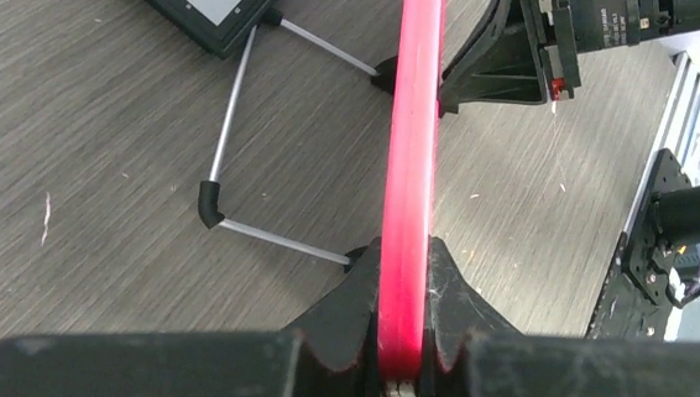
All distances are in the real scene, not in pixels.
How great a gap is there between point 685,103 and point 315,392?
821 millimetres

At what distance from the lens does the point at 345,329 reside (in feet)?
0.275

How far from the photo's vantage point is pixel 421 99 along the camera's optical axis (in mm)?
85

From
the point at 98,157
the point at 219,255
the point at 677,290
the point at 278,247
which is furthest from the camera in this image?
the point at 677,290

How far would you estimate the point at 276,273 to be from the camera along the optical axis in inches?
13.09

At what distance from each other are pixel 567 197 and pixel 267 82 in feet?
1.030

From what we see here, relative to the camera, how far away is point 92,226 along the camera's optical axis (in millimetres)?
286

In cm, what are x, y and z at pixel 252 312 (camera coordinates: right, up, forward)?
(-5.5, -6.6, 32.1)

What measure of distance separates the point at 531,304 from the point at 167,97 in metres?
0.325

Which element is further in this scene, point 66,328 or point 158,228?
point 158,228

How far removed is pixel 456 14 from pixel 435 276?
0.415 m

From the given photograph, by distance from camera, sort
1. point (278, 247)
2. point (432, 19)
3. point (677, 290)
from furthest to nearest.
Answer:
point (677, 290) → point (278, 247) → point (432, 19)

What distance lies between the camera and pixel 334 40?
0.392 metres

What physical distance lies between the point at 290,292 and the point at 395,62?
0.199m

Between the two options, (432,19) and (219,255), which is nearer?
(432,19)

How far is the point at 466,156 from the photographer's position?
17.37 inches

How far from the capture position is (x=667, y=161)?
0.615m

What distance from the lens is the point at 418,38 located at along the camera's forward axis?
0.288 ft

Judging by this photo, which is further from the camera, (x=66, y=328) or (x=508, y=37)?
(x=508, y=37)

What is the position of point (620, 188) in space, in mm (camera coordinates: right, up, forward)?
(298, 11, 559)

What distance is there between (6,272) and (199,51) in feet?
0.518

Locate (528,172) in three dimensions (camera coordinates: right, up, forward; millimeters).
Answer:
(166, 24, 481)

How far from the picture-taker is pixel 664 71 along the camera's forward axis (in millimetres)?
684
